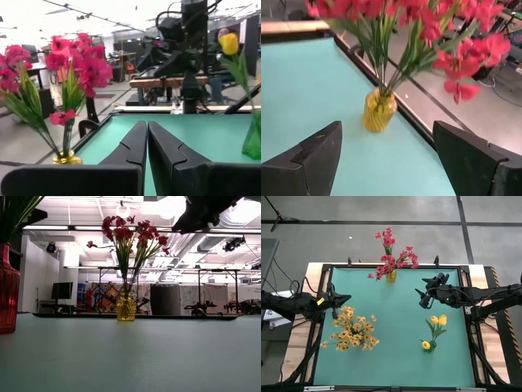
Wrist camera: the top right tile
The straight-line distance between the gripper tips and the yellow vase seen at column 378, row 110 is 27cm.
